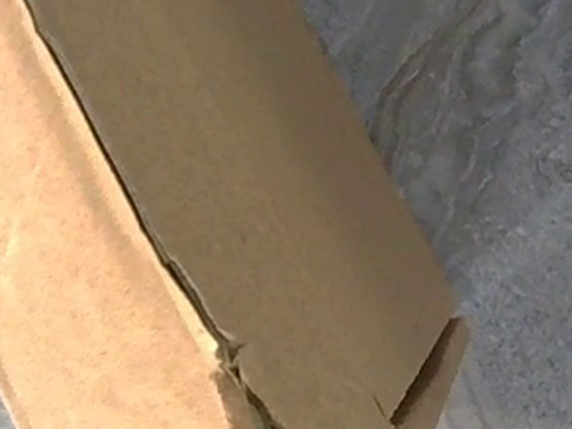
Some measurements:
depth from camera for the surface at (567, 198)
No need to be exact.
~288 millimetres.

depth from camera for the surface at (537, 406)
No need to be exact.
~274 millimetres.

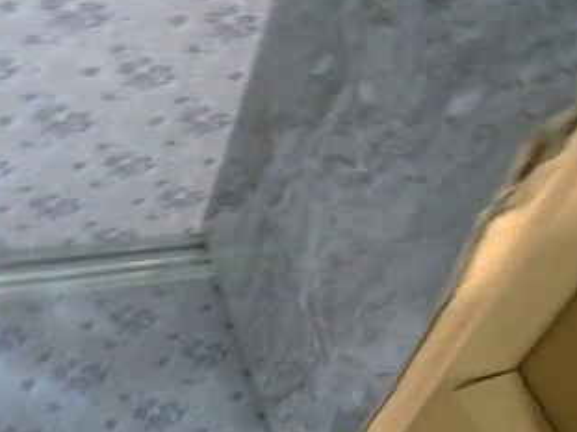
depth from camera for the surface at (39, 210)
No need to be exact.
~763 millimetres.

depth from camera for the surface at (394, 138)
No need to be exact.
~495 millimetres.

